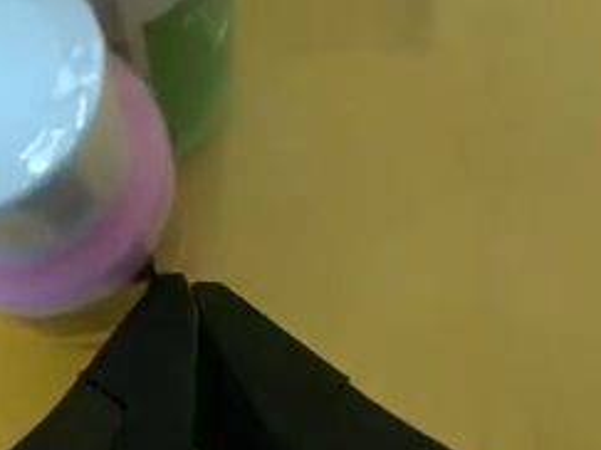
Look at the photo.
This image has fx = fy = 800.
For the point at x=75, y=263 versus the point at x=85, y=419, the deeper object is the point at x=75, y=263.
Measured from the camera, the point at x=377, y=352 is 6 inches away.
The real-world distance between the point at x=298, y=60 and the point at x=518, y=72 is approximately 2 inches.
